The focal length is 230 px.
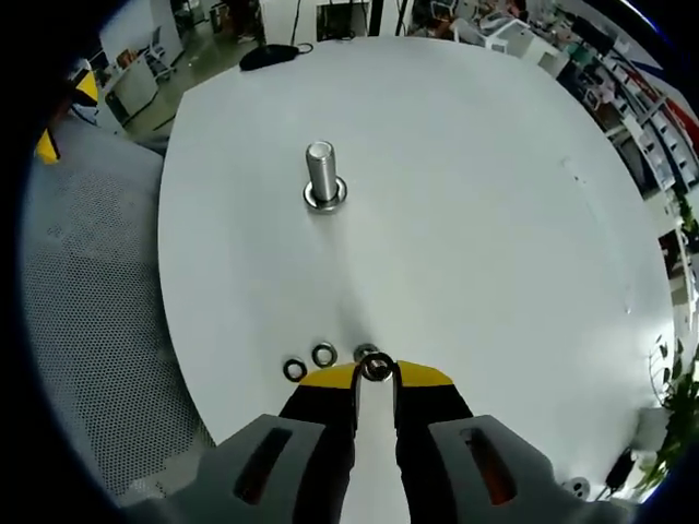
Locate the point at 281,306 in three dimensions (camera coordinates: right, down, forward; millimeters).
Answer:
(-69, 35, 172)

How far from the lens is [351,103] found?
0.805 feet

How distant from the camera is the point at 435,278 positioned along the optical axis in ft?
0.618

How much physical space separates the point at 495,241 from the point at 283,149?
240 mm

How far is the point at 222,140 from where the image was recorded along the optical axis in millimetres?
217

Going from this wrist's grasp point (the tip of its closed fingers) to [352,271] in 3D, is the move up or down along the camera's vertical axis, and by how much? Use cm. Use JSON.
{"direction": "up", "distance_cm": 4.8}

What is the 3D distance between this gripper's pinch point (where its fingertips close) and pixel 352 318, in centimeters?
5.4

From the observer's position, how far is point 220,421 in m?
0.136

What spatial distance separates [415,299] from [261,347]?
13.0 cm

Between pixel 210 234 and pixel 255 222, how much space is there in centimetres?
5.0

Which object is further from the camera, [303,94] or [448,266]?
[303,94]

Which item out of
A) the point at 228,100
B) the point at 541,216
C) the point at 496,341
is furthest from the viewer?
the point at 228,100

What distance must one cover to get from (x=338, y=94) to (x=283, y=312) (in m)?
0.278

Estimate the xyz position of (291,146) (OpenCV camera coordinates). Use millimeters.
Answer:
(-83, -123, 217)

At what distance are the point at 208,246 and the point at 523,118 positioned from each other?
1.671 feet

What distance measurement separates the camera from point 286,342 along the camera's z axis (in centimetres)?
16.5

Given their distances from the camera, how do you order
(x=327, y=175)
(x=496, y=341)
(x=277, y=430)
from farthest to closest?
(x=496, y=341) > (x=327, y=175) > (x=277, y=430)

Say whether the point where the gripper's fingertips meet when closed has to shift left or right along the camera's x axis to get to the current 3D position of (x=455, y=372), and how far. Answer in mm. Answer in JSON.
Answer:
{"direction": "right", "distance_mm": 62}

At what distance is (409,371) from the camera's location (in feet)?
0.305

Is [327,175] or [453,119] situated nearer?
[327,175]

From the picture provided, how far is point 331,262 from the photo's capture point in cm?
18.5

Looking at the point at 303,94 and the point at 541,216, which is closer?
the point at 541,216

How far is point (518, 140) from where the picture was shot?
0.856ft

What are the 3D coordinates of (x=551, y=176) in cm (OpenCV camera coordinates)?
(27.4, -12.8, 24.9)

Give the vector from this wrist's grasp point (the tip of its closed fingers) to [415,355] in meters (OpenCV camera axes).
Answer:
(0.026, 0.019, 0.042)

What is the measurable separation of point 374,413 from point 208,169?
0.977 ft

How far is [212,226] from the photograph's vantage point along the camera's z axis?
0.185 metres
